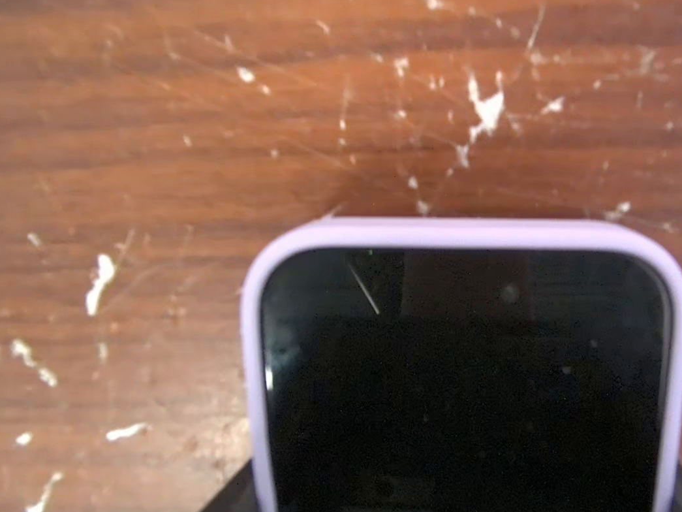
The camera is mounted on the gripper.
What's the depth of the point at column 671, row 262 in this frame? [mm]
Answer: about 64 mm
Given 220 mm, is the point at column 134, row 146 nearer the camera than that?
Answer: yep
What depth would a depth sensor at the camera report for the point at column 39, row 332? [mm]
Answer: about 118 mm
